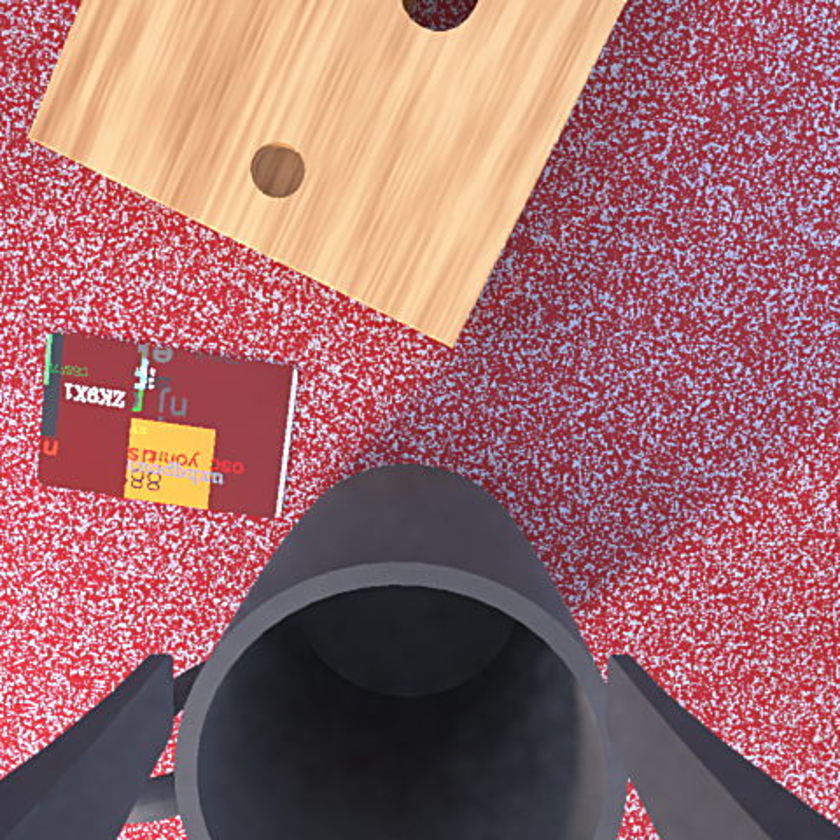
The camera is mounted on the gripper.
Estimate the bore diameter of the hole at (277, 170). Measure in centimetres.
1.5
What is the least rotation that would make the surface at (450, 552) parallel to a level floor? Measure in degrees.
90
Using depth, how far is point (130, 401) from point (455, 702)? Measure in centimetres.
15.3
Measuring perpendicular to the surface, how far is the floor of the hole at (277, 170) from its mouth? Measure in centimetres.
0.9
